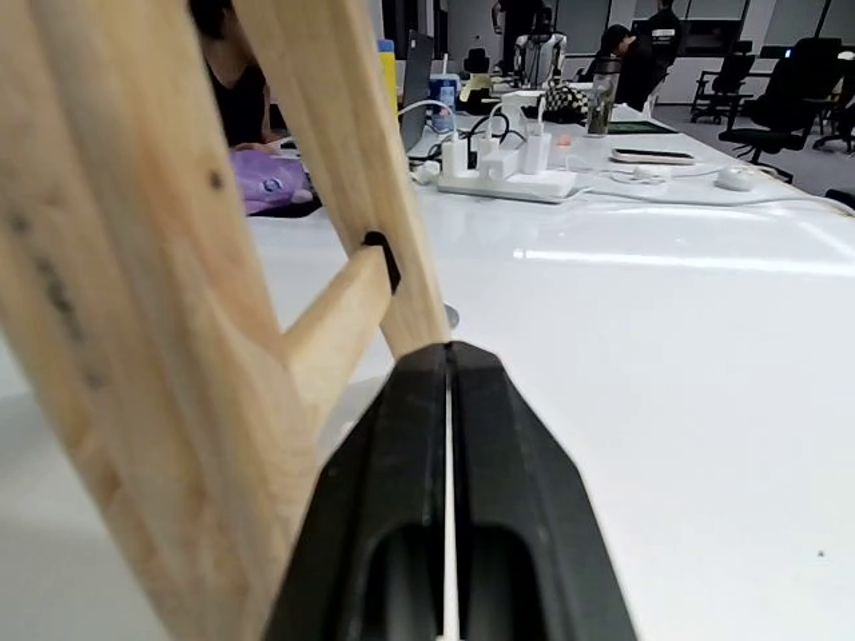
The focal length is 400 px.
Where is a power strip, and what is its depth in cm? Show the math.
Location: (551, 186)
Opposite edges: (440, 177), (572, 188)
Size in pixels = √((572 − 440)² + (188 − 177)²) = 132 px
Physical size ≈ 22.0 cm
Distance from the camera = focal length × physical size / size in pixels = 400 × 22.0 / 132 = 66.7 cm
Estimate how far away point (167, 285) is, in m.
0.08
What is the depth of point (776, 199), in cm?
66.6
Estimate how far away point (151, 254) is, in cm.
7.4
